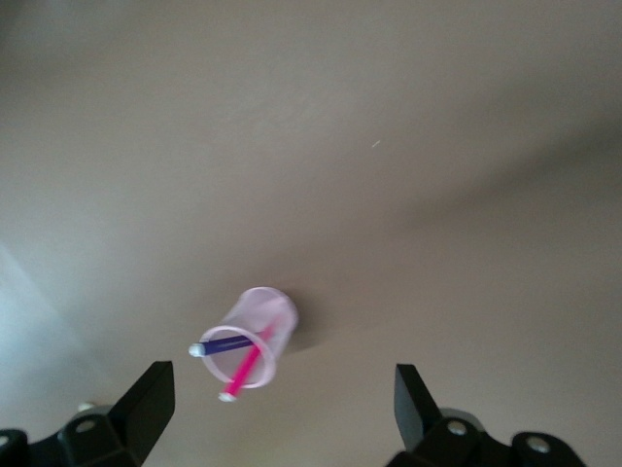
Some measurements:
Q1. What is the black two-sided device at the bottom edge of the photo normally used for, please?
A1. Gripping and picking up objects

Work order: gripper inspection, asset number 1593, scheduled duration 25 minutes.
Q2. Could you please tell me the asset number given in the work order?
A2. 1593

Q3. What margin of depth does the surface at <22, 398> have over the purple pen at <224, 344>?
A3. 37.8 cm

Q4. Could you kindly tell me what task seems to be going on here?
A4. Possibly reaching for the cup or its contents

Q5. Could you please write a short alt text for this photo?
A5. A robot gripper faces a pale cup holding a dark blue and a bright pink pen-like item on a plain surface.

